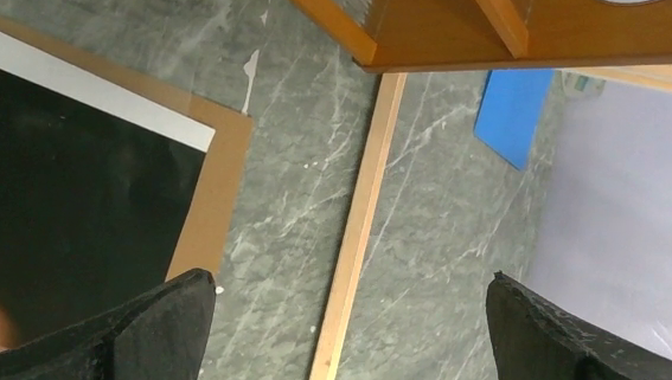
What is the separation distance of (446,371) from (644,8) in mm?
486

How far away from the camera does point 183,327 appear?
12.5 cm

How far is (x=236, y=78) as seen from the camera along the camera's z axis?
0.37m

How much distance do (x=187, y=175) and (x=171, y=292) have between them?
0.23 meters

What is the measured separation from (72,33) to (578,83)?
2.445 ft

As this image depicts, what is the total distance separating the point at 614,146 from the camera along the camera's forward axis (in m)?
0.81

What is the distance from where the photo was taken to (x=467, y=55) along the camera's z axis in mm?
372

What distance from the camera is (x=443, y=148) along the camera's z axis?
0.57 meters

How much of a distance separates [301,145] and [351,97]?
0.07m

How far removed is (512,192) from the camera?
721 millimetres

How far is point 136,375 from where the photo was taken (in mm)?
101

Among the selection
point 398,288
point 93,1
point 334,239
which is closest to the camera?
point 93,1

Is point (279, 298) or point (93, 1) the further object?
point (279, 298)

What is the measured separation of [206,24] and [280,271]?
0.631 feet

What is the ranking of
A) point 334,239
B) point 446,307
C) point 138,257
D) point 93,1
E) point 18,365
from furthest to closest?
point 446,307
point 334,239
point 138,257
point 93,1
point 18,365

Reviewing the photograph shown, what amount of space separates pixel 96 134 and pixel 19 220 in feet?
0.20

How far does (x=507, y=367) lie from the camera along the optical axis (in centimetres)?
12.1

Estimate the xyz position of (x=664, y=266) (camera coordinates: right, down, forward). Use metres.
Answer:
(0.491, 0.115, 0.725)

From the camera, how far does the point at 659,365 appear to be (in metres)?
0.08

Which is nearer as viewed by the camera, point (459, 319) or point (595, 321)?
point (459, 319)

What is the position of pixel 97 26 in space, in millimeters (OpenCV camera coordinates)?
(-132, -91, 299)

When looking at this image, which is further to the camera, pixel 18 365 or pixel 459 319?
pixel 459 319

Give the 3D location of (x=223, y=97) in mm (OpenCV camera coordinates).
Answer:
(-77, -63, 362)
